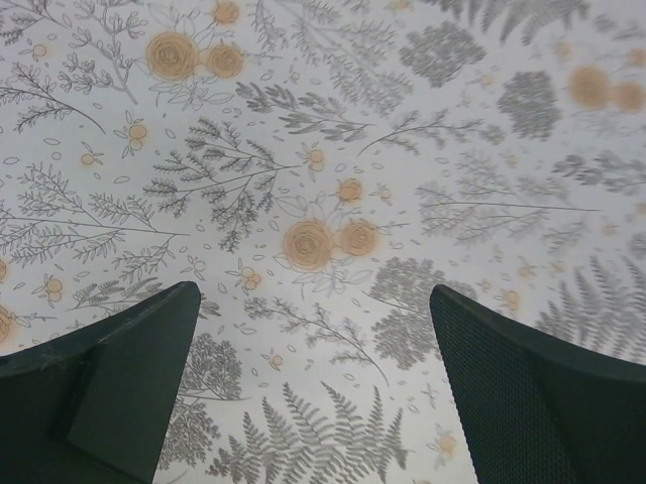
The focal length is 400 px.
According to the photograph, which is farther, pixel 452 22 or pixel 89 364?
pixel 452 22

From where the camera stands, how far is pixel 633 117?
352 mm

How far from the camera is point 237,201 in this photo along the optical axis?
0.308 m

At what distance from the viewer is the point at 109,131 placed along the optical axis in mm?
299

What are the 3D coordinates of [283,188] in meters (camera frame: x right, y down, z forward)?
(-0.025, -0.045, 0.313)

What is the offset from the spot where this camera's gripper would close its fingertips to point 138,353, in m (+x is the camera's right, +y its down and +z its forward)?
(-0.045, 0.010, -0.047)

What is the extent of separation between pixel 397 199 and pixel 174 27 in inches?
8.76

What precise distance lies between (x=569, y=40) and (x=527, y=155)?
11.4 centimetres

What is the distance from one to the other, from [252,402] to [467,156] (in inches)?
10.44

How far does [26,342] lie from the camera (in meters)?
0.287

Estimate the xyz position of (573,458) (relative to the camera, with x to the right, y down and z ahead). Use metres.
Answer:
(0.045, 0.037, 0.068)

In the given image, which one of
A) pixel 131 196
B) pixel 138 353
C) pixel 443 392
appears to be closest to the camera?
pixel 138 353

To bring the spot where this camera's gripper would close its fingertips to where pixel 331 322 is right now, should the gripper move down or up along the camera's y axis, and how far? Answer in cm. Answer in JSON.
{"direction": "down", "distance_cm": 4.2}

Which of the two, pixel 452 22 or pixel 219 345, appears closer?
pixel 219 345

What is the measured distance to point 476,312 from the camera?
0.111 m

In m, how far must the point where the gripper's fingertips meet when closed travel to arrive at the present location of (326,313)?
0.168

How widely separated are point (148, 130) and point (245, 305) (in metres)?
0.154

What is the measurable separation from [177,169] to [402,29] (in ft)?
0.719

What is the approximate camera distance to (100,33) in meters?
0.301

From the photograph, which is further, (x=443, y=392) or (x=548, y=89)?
(x=548, y=89)

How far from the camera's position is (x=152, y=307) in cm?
11.5

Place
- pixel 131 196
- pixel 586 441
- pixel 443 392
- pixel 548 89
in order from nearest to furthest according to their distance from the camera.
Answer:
1. pixel 586 441
2. pixel 131 196
3. pixel 443 392
4. pixel 548 89

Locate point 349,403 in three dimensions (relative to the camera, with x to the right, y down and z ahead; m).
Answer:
(0.027, 0.125, 0.312)

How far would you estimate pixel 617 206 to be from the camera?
347mm

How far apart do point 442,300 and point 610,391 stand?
3.08 inches

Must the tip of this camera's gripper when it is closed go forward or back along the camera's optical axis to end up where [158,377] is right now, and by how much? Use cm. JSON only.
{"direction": "back", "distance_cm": 3.4}

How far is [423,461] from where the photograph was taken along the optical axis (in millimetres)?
318
